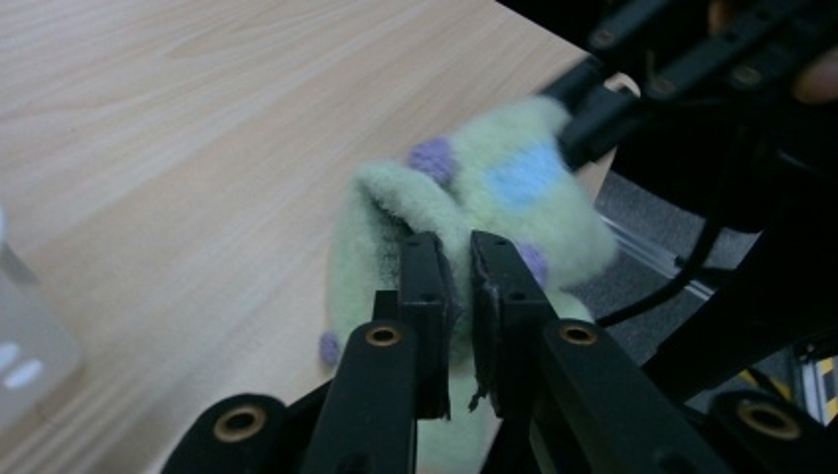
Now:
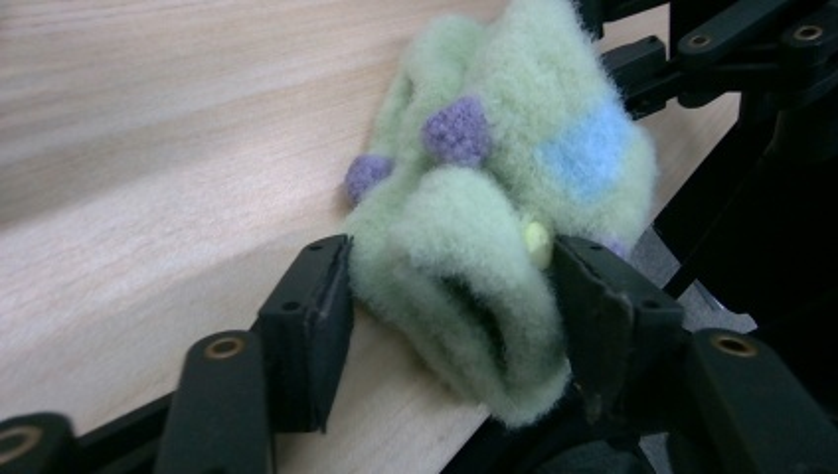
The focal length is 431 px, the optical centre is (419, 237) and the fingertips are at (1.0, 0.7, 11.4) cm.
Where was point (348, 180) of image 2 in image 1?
[321, 353]
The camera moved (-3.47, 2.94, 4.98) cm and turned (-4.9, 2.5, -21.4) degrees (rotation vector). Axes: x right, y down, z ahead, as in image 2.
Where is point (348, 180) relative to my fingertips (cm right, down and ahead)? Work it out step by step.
Match in image 1: (321, 353)
Lens distortion: small
Without the rotation = (321, 353) rotated by (4.9, -2.5, 21.4) degrees = (274, 270)
Parallax in y = 270 − 180 = 90 px
Pixels from centre = 270 − 237 = 33 px
Depth = (focal length × move down − pixels from centre × move ahead) ÷ parallax = (431 × 2.94 − 33 × 4.98) ÷ 90 = (1267.14 − 164.34) ÷ 90 = 1102.8 ÷ 90 = 12.3 cm
Right of the camera = (x − centre x) × depth ÷ focal length = (348 − 419) × 12.3 ÷ 431 = -2.0 cm
Down from the camera = (y − centre y) × depth ÷ focal length = (180 − 237) × 12.3 ÷ 431 = -1.6 cm
From the fingertips = (right, down, depth) − fingertips = (-2.0, -1.6, 12.3) − (1.0, 0.7, 11.4) = (-3.0, -2.3, 0.9) cm
If I closed now, would that point be between the fingertips? no
